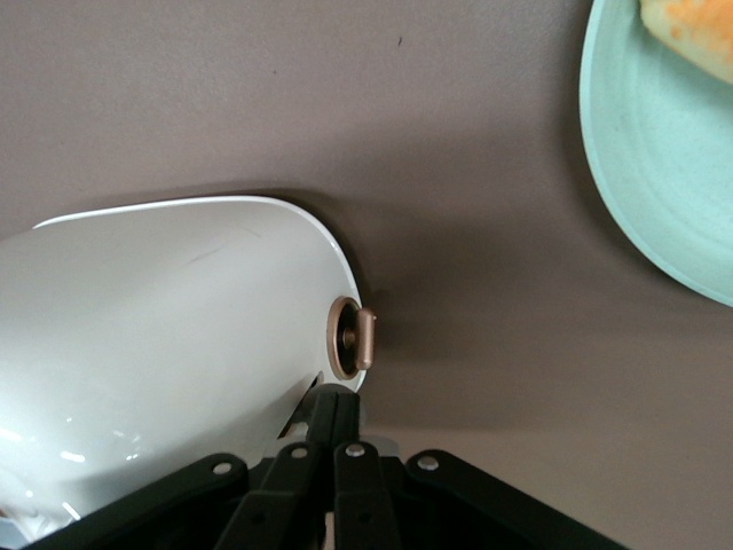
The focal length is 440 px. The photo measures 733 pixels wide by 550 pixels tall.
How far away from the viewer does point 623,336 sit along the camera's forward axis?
8.63 inches

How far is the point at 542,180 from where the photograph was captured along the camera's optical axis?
0.198 m

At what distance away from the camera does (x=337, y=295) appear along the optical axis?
21.1 centimetres

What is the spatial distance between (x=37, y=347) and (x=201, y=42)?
0.164 m

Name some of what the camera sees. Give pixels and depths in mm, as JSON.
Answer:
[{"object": "small bronze-coloured knob", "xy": [354, 339], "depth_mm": 211}]

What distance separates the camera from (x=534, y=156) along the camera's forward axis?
19.4 centimetres

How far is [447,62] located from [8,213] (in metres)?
0.300

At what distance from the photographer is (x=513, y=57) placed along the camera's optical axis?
18.0cm

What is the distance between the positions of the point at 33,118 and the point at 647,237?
0.329 metres

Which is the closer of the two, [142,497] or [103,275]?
[142,497]

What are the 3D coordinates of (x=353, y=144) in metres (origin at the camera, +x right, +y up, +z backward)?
(-0.009, 0.063, -0.213)

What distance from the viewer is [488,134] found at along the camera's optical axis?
0.196 meters

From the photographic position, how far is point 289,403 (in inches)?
6.31

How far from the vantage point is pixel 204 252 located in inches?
6.64

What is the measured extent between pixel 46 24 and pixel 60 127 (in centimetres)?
5.3

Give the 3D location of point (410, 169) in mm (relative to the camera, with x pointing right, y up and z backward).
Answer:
(19, 51, -211)

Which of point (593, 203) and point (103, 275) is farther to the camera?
point (593, 203)

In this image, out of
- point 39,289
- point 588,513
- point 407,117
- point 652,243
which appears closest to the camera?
point 39,289
